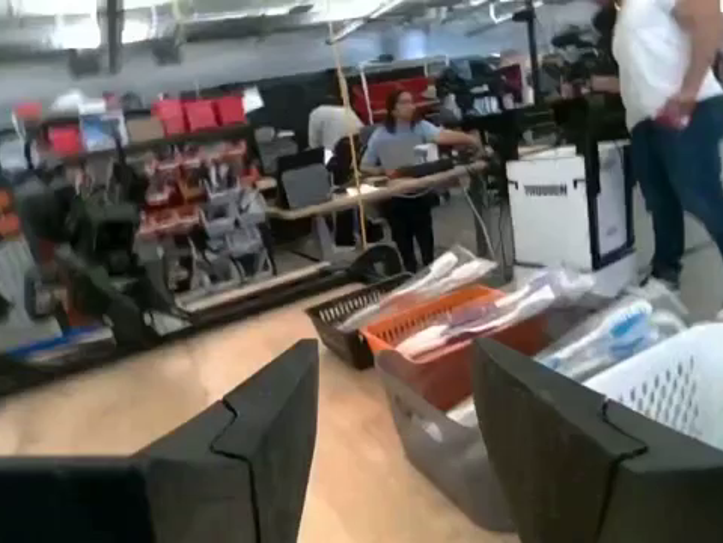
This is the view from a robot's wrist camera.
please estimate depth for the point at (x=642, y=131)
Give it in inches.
I'd say 81.7 in.
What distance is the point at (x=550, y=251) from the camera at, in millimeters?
Close to 2570 mm.
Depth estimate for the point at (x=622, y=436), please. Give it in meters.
The depth is 0.063 m.
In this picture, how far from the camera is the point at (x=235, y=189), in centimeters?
228.1 cm.
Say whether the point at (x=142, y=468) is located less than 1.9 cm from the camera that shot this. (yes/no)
No.
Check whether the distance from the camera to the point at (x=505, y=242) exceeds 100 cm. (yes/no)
Yes.
